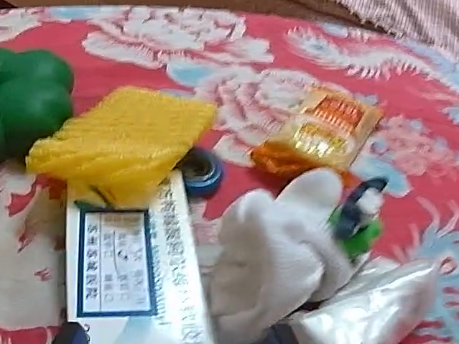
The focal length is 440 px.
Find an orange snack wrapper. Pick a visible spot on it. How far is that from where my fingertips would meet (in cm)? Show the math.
Where the fingertips would meet: at (181, 335), depth ~ 13.1 cm
Orange snack wrapper: at (329, 128), depth ~ 21.9 cm
Ahead = object depth - fingertip depth = 21.9 - 13.1 = 8.8 cm
Right of the fingertips ~ 7.7 cm
Down from the fingertips ~ -8.3 cm
Straight-line distance = sqrt(ahead**2 + right**2 + down**2) = sqrt(8.8**2 + 7.7**2 + (-8.3)**2) = 14.3 cm
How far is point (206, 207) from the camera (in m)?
0.204
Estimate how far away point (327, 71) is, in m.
0.300
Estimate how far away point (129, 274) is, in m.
0.155
